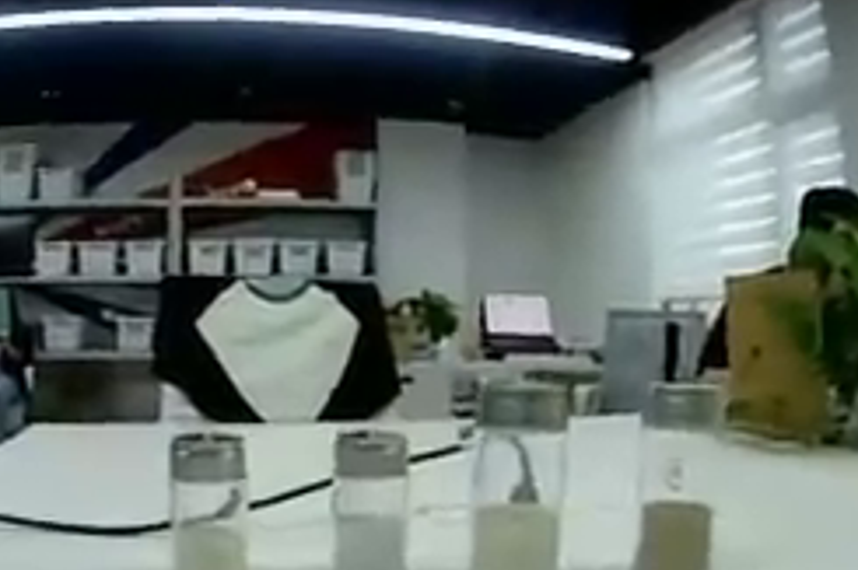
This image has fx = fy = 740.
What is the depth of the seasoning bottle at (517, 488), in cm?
42.5
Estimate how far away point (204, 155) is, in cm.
503.7
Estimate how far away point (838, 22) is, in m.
2.39
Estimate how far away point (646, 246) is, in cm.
414.3
